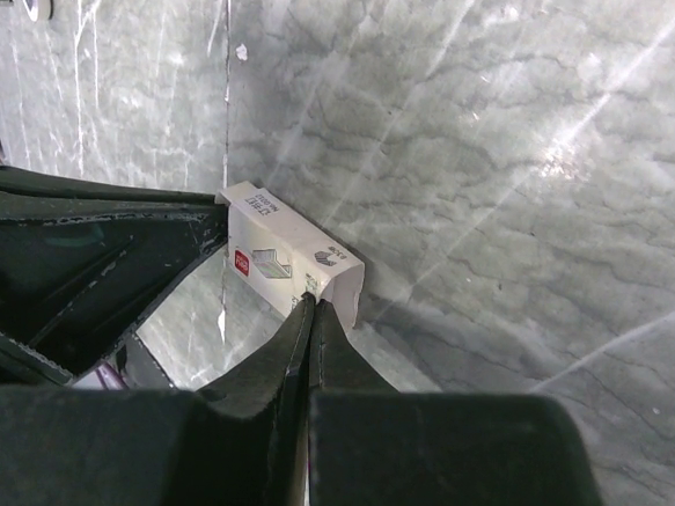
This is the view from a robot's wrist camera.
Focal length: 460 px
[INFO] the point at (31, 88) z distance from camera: 14.6 inches
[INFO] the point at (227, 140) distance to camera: 7.1 inches
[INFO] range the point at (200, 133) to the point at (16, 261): 3.5 inches
